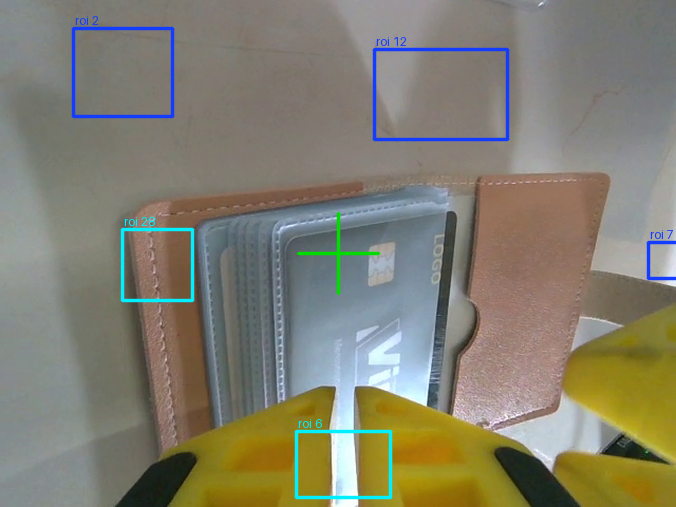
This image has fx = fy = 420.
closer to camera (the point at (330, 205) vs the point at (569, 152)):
the point at (330, 205)
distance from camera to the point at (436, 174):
13.1 cm
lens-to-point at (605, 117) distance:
18.6 cm
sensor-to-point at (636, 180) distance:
22.4 cm
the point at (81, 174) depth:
7.6 cm
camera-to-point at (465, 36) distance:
12.2 cm
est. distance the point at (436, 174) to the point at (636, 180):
16.2 cm
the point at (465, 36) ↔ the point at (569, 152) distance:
8.4 cm
